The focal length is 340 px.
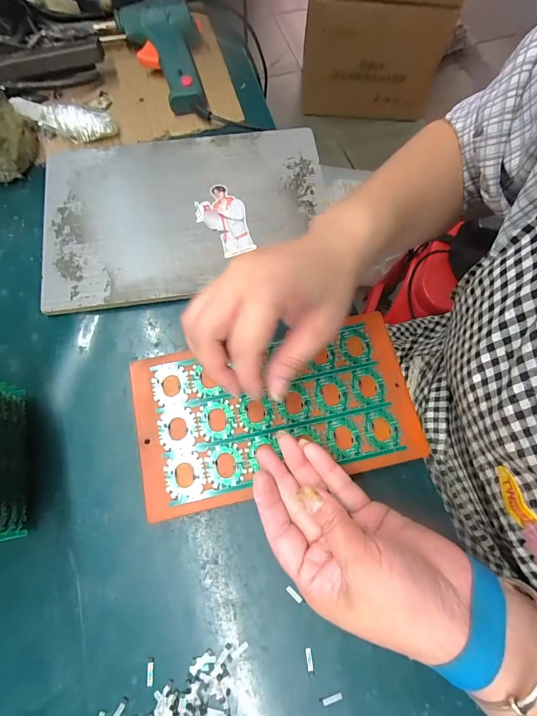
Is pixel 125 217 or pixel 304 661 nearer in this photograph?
pixel 304 661

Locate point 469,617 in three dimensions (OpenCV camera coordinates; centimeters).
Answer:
(10.3, 13.4, 16.5)

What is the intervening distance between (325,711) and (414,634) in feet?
0.46

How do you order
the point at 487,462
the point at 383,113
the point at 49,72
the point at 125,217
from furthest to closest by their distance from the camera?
the point at 383,113 → the point at 49,72 → the point at 125,217 → the point at 487,462

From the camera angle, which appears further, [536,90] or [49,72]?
[49,72]

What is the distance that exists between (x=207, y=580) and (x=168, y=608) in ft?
0.12

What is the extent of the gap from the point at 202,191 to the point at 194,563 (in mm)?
361

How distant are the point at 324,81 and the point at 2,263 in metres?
1.32

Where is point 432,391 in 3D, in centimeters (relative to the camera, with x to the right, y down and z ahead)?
(15.4, 3.4, 31.7)

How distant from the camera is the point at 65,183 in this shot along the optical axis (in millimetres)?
380

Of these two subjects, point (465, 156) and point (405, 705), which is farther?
point (465, 156)

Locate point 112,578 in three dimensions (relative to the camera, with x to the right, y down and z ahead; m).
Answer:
(-0.124, 0.177, 0.263)

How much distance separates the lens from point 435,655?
0.523 feet

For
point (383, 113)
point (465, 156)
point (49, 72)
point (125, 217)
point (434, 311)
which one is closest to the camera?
point (465, 156)

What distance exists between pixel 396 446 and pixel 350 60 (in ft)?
4.57

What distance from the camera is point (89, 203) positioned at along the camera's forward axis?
37.2 centimetres

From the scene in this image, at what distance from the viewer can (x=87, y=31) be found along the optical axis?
1.394ft

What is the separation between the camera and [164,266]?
34.8 centimetres

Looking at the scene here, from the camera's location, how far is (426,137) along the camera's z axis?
1.022 feet

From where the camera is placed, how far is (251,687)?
237 mm

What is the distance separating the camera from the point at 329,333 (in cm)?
22.3

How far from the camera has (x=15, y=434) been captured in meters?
0.28

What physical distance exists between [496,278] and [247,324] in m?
0.17
